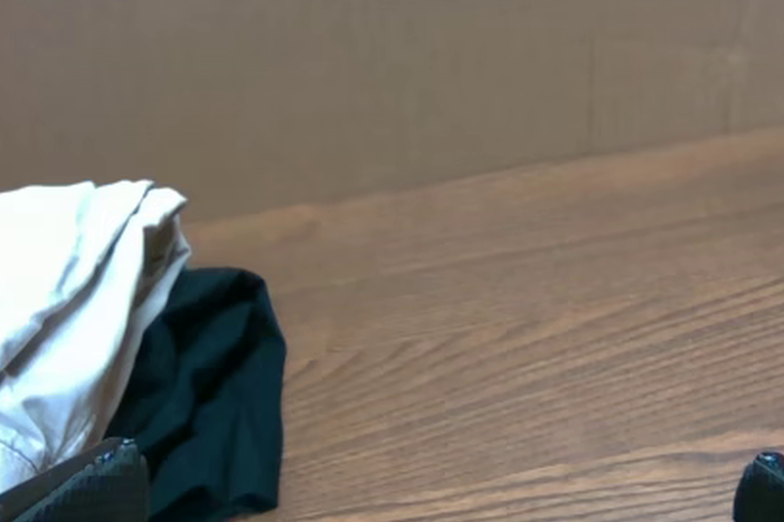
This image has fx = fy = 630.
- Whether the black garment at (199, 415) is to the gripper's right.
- No
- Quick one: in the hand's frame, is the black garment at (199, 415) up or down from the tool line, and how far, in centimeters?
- Move the gripper 15.2 cm down.
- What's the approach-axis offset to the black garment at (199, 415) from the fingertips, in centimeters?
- Looks like 19.0 cm.
